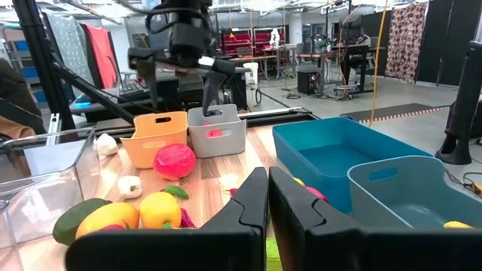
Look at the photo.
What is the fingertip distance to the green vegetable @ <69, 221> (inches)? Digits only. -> 12.7
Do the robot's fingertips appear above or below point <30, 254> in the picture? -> above
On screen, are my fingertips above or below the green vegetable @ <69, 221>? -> above
